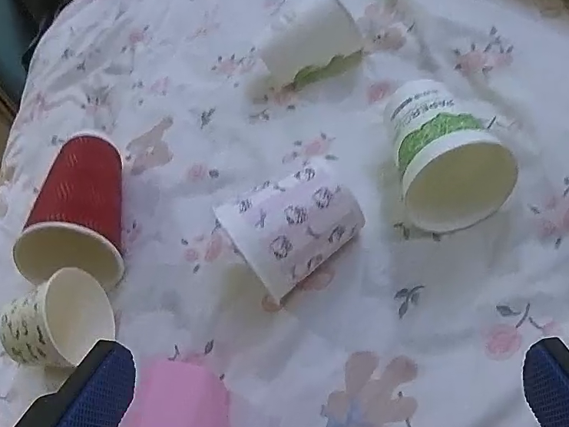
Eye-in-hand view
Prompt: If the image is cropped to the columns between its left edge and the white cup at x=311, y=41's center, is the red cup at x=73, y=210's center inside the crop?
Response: Yes.

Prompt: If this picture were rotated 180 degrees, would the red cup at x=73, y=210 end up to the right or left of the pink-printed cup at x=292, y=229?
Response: Right.

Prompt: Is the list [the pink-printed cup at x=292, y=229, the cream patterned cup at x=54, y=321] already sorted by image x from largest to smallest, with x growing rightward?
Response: Yes.

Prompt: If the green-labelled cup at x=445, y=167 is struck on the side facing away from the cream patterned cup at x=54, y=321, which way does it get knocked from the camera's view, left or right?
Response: Left.

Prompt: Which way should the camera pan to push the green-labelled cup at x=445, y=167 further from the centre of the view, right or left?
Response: Left.

